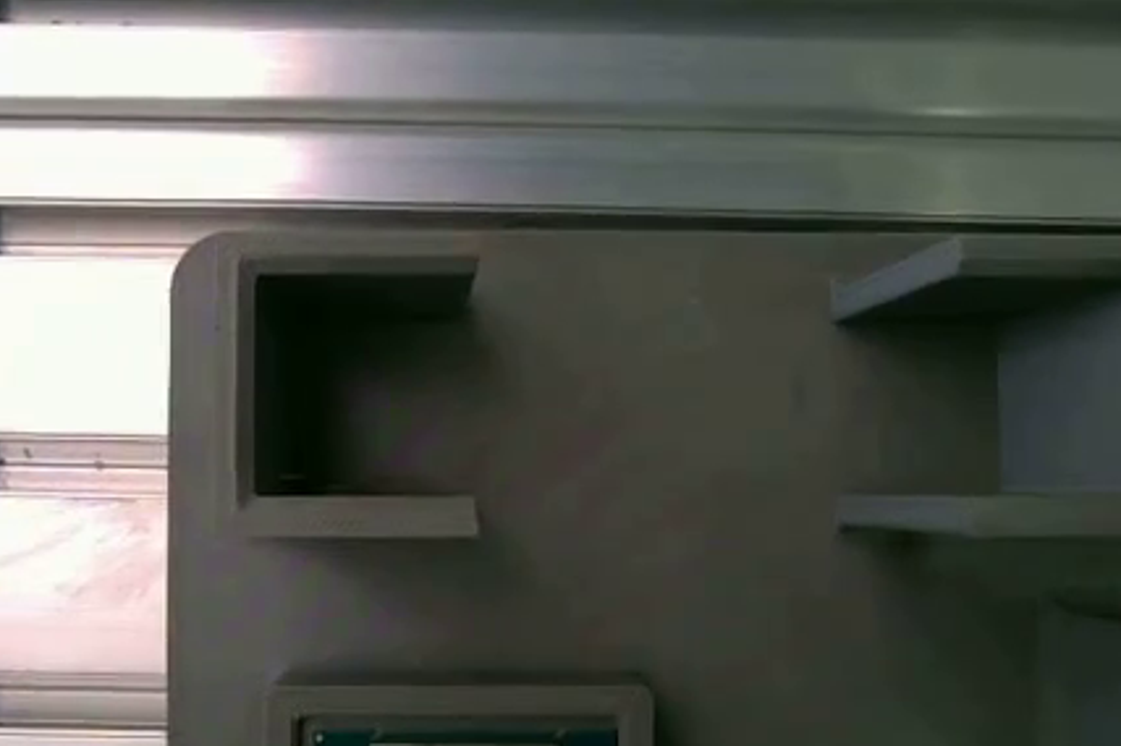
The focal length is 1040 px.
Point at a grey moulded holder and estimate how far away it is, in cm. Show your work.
Position in the image: (1096, 318)
Endpoints: (1028, 239), (1028, 537)
Apparent span = 537 - 239 = 298 px
True span ≈ 3.8 cm
Depth = focal length × true span / apparent span = 1040 × 3.8 / 298 = 13.3 cm
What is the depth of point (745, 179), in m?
0.176
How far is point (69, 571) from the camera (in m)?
0.175
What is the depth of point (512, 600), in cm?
16.8
